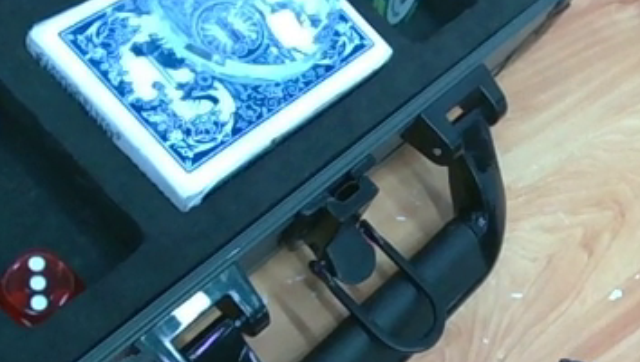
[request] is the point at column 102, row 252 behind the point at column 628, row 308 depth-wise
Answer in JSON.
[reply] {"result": false}
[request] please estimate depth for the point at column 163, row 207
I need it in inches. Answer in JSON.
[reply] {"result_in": 8.5}
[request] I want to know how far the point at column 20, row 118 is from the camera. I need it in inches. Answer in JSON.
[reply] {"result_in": 8.9}
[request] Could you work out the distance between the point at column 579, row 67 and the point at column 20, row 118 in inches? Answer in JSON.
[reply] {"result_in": 9.9}
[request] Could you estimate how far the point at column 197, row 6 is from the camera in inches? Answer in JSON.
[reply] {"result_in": 9.3}
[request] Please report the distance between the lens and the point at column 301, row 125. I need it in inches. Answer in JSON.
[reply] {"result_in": 9.4}
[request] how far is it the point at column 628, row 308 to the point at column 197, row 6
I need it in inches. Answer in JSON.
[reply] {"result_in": 8.1}
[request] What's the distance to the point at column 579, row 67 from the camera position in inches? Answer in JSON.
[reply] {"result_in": 14.5}
